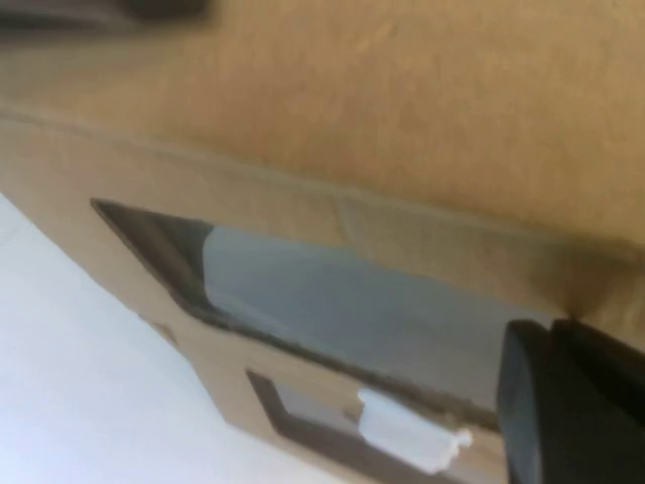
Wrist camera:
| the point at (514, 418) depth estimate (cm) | 10.8 |
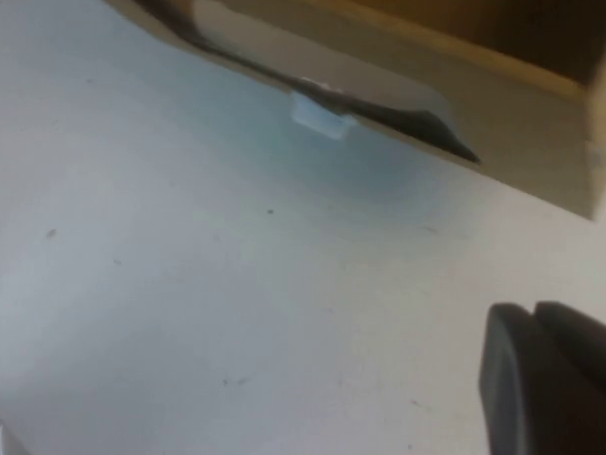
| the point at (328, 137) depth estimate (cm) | 45.2 |
